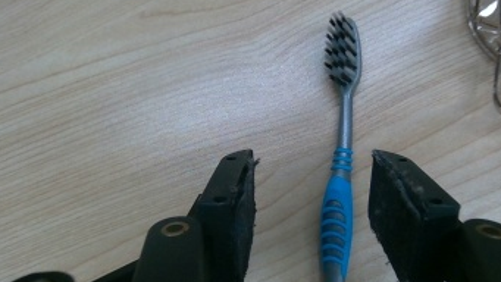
the blue grip @ <337, 210> len (cm): 3.3
the blue grip @ <337, 210> breadth (cm): 1.2
the blue grip @ <337, 210> z distance from camera (cm): 12.4
